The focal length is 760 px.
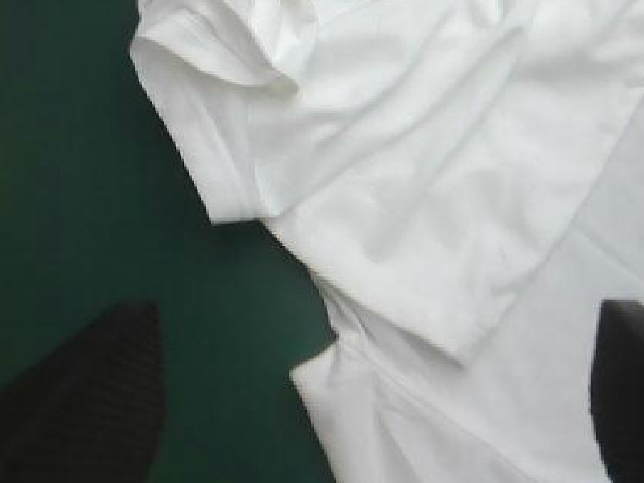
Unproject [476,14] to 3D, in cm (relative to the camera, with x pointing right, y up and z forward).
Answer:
(8.8, 13.0, 42.4)

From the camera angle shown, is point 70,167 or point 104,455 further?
point 70,167

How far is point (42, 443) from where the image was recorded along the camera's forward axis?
8.6 cm

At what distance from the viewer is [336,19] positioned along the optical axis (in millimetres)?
425

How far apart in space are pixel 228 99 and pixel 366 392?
0.169 meters

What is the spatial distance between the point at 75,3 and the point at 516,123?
0.262 meters

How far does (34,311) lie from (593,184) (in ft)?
0.960

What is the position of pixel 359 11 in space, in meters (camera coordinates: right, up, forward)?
(0.021, 0.131, 0.424)

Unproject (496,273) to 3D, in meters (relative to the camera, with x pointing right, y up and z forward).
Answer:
(0.089, -0.016, 0.391)

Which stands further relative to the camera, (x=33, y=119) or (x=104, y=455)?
(x=33, y=119)

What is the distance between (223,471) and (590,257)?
0.210 m

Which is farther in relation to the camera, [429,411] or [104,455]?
[429,411]

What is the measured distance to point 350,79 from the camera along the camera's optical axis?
1.384ft

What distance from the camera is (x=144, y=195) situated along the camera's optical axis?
0.419 m

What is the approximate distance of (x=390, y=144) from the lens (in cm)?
40.9

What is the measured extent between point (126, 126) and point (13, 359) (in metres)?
0.132

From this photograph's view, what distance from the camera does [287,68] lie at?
0.420m

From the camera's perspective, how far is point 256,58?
0.408 meters

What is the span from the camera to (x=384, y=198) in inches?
15.67

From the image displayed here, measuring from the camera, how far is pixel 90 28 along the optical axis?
44.2cm

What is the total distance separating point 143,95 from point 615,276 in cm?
27.3
